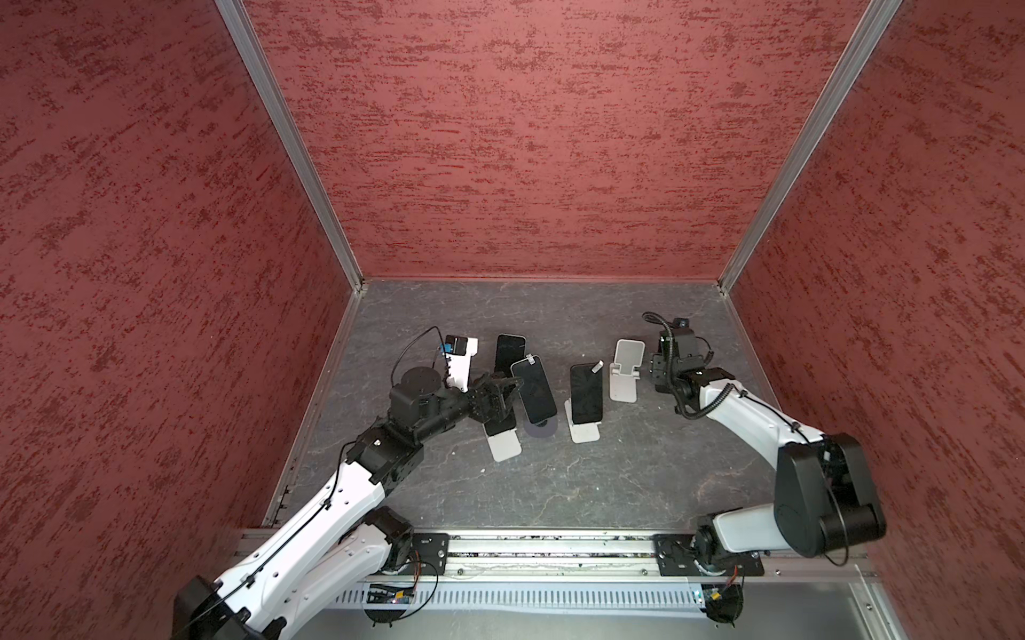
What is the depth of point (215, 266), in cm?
70.0
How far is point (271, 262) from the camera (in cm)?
85.6
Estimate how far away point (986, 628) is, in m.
0.566
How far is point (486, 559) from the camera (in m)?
0.765
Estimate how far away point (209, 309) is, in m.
0.687
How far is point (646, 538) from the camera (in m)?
0.792
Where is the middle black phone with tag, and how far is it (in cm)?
(585, 381), 88.7 cm
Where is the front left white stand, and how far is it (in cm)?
(504, 445), 89.1 cm
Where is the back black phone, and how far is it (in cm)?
(509, 348), 94.5 cm
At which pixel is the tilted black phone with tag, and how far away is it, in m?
(532, 380), 0.852 m
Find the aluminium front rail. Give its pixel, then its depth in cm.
(474, 553), 76.7 cm
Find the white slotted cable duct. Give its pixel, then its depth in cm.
(430, 598), 70.3 cm
